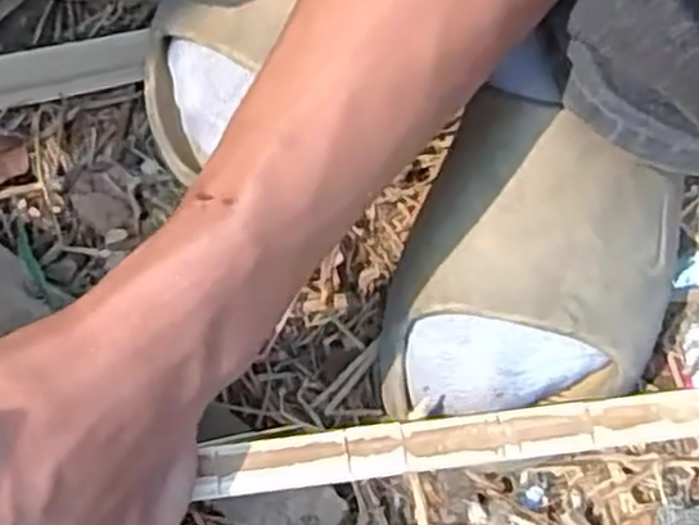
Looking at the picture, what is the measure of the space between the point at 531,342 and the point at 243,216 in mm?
139

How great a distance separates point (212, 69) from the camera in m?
0.40

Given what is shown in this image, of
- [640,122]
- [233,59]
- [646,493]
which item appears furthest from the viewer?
[233,59]

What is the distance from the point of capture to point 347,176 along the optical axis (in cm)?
26.5

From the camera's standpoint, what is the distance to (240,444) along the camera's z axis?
0.993 ft

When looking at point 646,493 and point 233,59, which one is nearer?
point 646,493

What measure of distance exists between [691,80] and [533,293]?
10.1cm

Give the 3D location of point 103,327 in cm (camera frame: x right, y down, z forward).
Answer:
(-7.3, 2.0, 25.3)

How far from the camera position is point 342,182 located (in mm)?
265

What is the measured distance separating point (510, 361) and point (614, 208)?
7.2cm

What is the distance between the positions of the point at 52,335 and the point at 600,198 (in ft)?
0.68

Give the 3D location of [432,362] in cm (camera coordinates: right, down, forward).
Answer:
(3.3, 4.1, 34.6)

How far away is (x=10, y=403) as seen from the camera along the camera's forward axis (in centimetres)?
24.2

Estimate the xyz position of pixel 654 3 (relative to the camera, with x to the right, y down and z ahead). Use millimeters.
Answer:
(86, -72, 250)

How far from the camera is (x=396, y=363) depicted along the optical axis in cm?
35.5

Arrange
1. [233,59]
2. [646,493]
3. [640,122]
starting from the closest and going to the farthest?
[640,122], [646,493], [233,59]

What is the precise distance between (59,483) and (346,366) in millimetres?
161

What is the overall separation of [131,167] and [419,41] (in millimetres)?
216

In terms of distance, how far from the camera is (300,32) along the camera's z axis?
26.9 cm

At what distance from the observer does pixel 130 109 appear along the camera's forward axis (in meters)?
0.45

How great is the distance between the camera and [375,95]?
0.855ft
